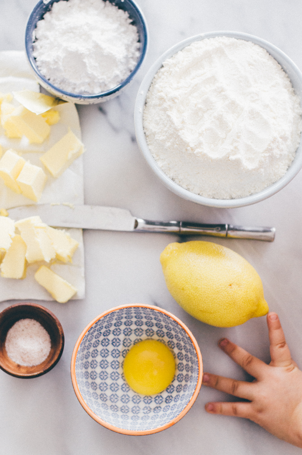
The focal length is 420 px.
true width of the small patterned bowl at x=109, y=373:
95 mm
longer object the yellow lemon at x=213, y=283 vs the knife handle at x=205, y=230:
The knife handle
object length the butter knife:
212 mm
gripper opening for the yellow lemon at x=213, y=283:
54 mm
